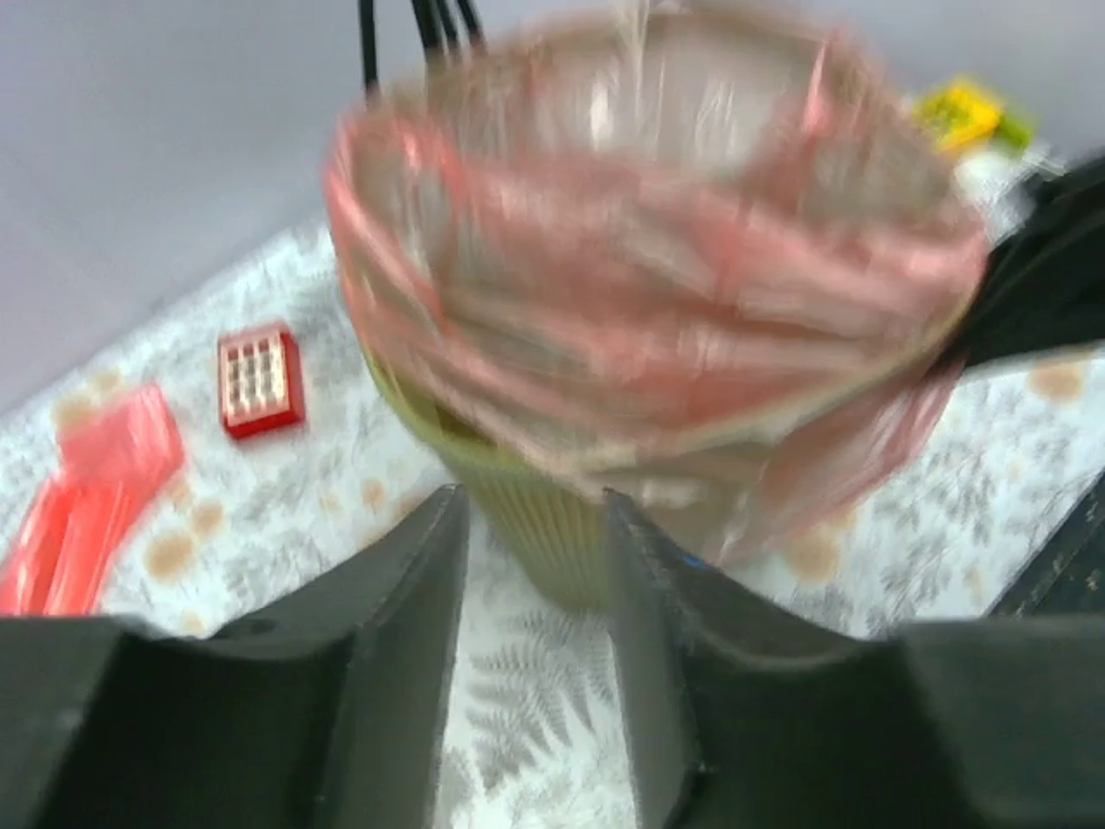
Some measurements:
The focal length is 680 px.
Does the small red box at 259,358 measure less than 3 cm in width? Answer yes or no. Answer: no
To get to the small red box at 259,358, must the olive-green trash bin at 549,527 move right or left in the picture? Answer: left
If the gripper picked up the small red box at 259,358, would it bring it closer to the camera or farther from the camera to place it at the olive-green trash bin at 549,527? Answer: closer
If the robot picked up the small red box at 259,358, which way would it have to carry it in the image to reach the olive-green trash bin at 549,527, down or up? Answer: down
